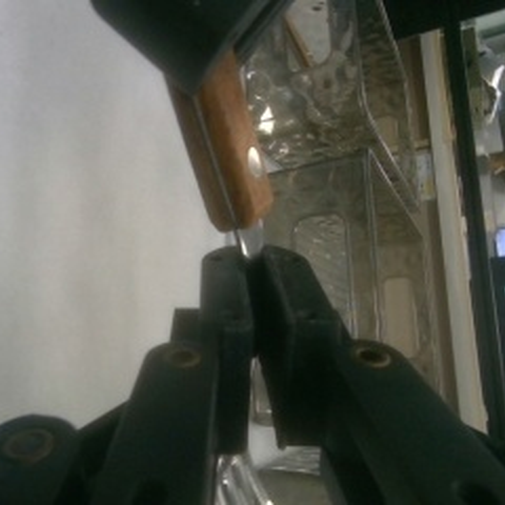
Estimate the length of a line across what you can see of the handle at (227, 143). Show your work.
Real size ≈ 1.3 cm
Endpoints: (191, 155), (253, 136)
Size in the image = √((253 − 191)² + (155 − 136)²) = 65 px
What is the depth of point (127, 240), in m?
0.188
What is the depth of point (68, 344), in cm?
15.5
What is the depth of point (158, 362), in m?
0.067
